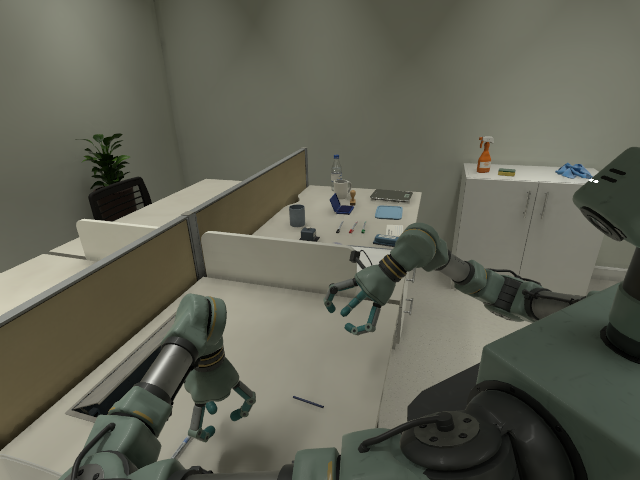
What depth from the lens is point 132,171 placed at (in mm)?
2854

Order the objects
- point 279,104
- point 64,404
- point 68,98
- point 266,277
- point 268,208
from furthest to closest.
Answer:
point 279,104 → point 68,98 → point 268,208 → point 266,277 → point 64,404

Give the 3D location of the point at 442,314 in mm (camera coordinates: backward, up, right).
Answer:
(-2386, -470, 772)

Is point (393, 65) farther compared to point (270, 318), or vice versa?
point (393, 65)

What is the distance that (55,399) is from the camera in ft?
2.87

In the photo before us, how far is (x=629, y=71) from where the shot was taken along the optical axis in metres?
2.23

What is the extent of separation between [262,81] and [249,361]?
246.6 cm

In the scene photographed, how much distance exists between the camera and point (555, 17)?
2.23 metres

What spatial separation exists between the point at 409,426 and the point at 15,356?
0.83 meters

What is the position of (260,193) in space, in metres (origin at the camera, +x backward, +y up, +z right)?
(-1.802, 0.221, -0.283)

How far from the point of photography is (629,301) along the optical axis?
1.160 feet

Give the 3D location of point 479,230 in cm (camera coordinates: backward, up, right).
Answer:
(-242.0, 6.1, 101.9)

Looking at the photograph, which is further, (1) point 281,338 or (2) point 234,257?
(2) point 234,257

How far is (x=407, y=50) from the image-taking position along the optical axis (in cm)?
252.2

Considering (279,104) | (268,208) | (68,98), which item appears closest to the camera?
(268,208)

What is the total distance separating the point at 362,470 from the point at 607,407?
0.21 meters

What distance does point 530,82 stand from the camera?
2.39 m

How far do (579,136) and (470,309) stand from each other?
1314mm

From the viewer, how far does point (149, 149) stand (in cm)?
300.0

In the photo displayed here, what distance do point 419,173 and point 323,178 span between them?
0.75 metres

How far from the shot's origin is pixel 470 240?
8.078 ft

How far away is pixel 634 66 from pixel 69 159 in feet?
11.29
